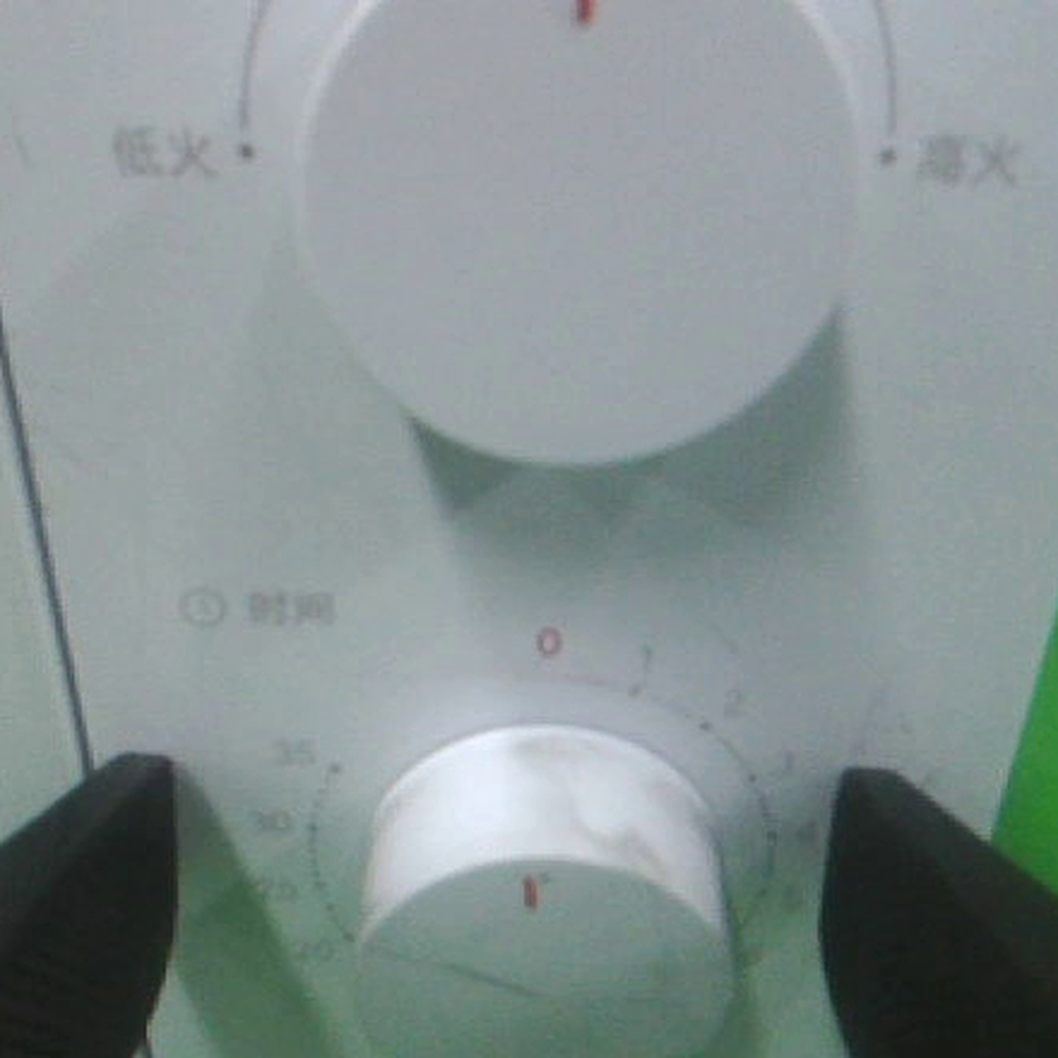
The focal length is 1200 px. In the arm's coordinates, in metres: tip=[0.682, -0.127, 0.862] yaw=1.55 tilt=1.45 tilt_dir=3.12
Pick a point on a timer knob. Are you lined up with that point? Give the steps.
Timer knob: at (551, 905)
Spot straight below the gripper: (515, 846)
Gap right in the picture ≈ 0.003 m
Gap up in the picture ≈ -0.012 m
Picture right, in the arm's axes = (cos(yaw), sin(yaw)) = (cos(1.55), sin(1.55)) = (0.021, 1.000)
Picture up, in the arm's axes = (-sin(yaw), cos(yaw)) = (-1.000, 0.021)
Move = gap right × picture right + gap up × picture up = 0.003 × (0.021, 1.000) + (-0.012) × (-1.000, 0.021) = (0.012, 0.003) m
New position = tip + move = (0.682, -0.127) + (0.012, 0.003) = (0.694, -0.124) m
Length of the move = √(0.012² + 0.003²) = 0.012 m
Lined up (within 0.02 m)? 0.012 < 0.02, so yes
